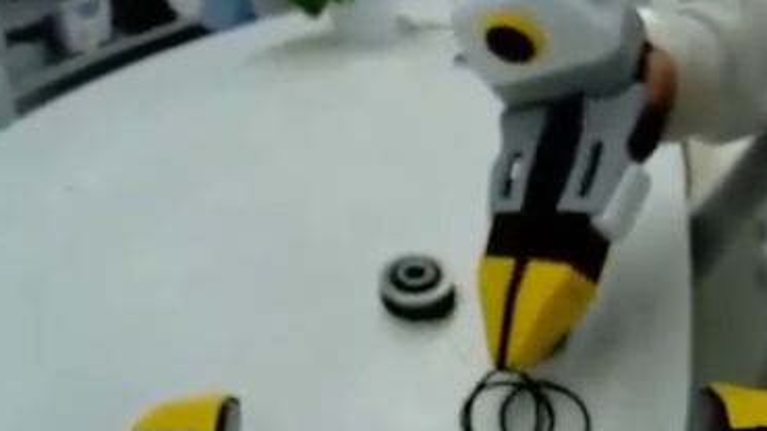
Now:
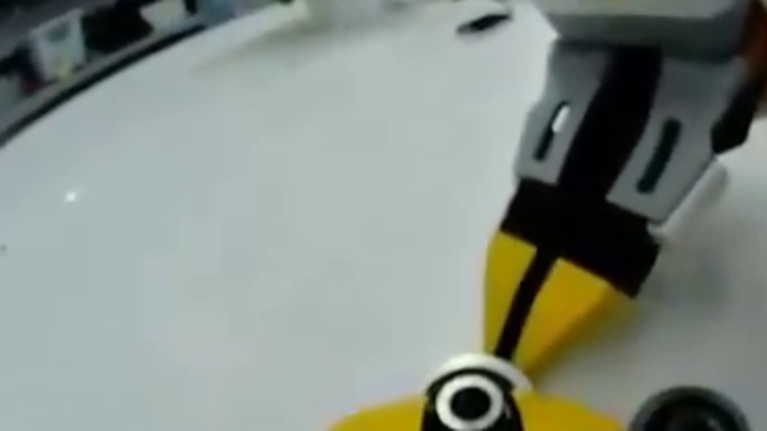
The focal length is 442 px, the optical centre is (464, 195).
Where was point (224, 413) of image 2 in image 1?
[268, 284]
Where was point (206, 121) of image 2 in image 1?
[246, 110]
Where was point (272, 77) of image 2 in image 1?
[300, 81]
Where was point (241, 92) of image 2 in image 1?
[274, 90]
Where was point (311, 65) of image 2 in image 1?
[333, 74]
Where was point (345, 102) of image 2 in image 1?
[359, 108]
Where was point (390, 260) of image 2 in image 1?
[381, 211]
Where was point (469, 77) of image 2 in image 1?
[456, 99]
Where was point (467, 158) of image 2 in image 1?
[442, 156]
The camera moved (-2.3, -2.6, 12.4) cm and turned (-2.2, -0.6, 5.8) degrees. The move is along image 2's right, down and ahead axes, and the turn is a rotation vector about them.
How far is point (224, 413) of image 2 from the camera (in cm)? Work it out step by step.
Same point in image 1: (268, 284)
Lens distortion: too large to triangulate
Estimated depth ≈ 13.9 cm
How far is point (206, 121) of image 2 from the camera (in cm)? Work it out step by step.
Same point in image 1: (246, 110)
Lens distortion: too large to triangulate
Estimated depth ≈ 40.2 cm
